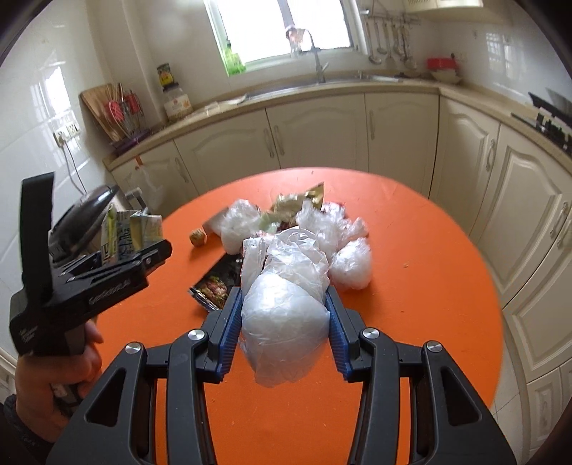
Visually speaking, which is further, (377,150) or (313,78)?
(313,78)

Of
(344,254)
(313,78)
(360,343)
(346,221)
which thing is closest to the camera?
(360,343)

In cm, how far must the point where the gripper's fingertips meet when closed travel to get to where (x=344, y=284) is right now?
9.8

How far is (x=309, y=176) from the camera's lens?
391mm

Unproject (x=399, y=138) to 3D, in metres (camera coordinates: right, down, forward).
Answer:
(0.576, -0.471, 0.886)

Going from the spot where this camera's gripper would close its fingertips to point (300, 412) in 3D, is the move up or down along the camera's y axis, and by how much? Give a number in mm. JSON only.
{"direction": "down", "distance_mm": 113}

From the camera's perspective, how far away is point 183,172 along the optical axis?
0.947 metres

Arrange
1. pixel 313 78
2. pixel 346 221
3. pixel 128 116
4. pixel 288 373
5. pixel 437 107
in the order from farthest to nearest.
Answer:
pixel 313 78 → pixel 128 116 → pixel 437 107 → pixel 346 221 → pixel 288 373

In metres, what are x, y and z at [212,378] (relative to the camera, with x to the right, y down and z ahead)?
(-0.024, 0.051, 0.064)

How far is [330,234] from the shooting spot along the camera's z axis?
0.231m

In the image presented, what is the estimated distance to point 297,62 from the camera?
105.2 centimetres

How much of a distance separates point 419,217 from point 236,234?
0.243 metres

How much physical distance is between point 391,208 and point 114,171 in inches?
48.36

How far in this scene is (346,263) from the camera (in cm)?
20.4

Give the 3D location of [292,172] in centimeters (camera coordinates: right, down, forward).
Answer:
(2.3, -12.2, 41.6)

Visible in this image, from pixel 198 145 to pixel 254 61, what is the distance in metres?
0.805

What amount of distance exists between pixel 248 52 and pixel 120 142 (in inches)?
38.87

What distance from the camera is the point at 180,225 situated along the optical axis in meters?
0.382

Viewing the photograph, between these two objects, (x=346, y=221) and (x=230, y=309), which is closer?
(x=230, y=309)

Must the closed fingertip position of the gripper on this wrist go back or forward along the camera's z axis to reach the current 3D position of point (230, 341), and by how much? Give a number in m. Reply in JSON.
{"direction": "back", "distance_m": 0.046}

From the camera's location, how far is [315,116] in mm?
818

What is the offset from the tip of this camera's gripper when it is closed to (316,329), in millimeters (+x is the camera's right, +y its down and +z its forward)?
(15, 6, -36)

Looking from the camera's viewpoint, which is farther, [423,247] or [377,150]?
[377,150]

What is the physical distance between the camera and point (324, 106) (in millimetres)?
788

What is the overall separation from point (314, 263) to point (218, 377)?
7.8 cm

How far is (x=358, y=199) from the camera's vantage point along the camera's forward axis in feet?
1.036
